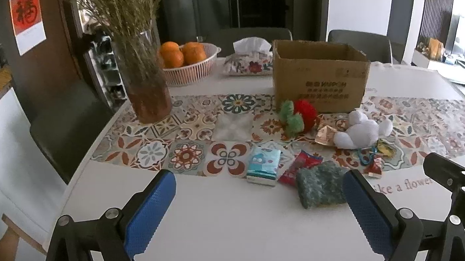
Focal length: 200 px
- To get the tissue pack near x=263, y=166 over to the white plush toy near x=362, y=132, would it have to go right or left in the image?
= right
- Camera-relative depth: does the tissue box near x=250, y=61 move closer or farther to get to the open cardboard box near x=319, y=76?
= closer
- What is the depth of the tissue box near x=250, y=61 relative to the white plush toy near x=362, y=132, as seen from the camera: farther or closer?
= farther
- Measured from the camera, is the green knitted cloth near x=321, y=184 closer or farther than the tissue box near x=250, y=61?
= closer
